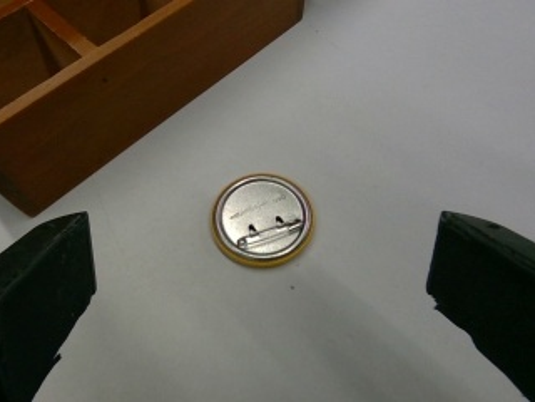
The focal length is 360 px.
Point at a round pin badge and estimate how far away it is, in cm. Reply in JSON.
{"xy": [263, 213], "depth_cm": 15.6}
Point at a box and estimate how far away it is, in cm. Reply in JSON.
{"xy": [77, 86], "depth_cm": 14.3}
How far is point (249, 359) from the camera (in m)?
0.13
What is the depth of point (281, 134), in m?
0.18
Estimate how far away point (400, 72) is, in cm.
19.4
